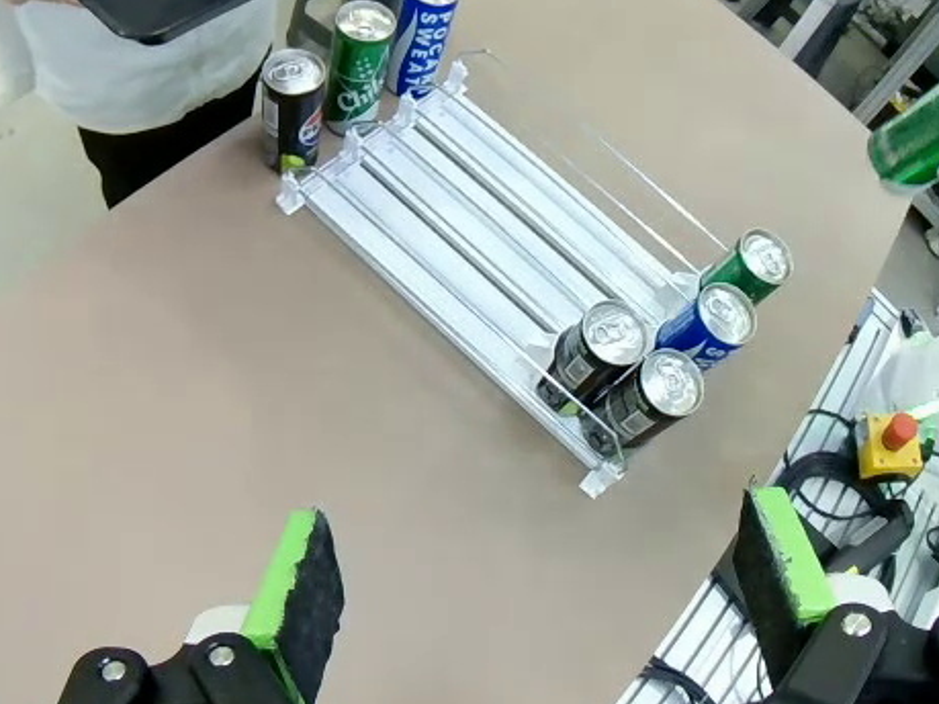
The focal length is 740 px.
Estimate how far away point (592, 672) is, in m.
0.534
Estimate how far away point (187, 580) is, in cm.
49.1
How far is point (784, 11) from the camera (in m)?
2.098
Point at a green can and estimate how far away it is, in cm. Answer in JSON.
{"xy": [365, 25], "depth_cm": 59.0}
